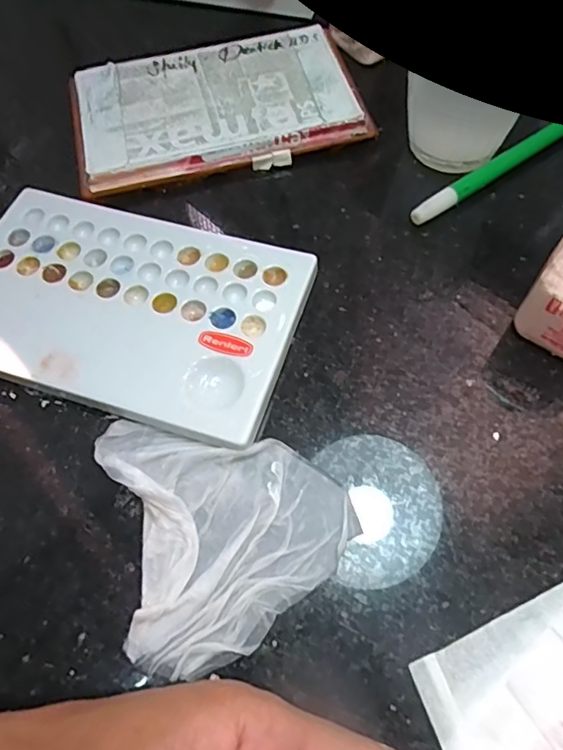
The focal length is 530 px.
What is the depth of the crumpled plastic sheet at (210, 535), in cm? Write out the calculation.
Opposite edges: (96, 441), (358, 532)
Actual span ≈ 10.0 cm
Span in pixels = √((358 - 96)² + (532 - 441)²) = 277 px
Depth = focal length · actual span / span in pixels = 530 · 10.0 / 277 = 19.1 cm
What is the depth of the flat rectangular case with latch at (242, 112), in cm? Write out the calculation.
Opposite edges: (74, 140), (352, 80)
Actual span ≈ 15.2 cm
Span in pixels = √((352 - 74)² + (140 - 80)²) = 284 px
Depth = focal length · actual span / span in pixels = 530 · 15.2 / 284 = 28.4 cm
